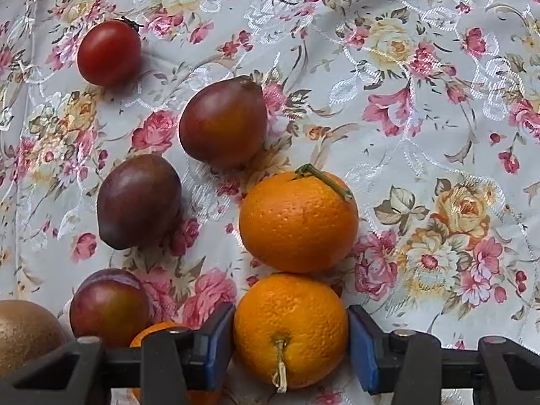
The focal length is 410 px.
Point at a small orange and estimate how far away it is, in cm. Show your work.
Location: (291, 330)
Edge pixels: (234, 326), (346, 341)
Size in pixels = √((346 − 234)² + (341 − 326)²) = 113 px
Real size ≈ 3.4 cm
Distance = focal length × real size ÷ size in pixels = 410 × 3.4 ÷ 113 = 12.3 cm
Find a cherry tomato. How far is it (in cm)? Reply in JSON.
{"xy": [109, 52], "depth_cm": 17.4}
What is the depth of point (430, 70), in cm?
17.9
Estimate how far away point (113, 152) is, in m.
0.183
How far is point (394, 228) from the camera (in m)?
0.162
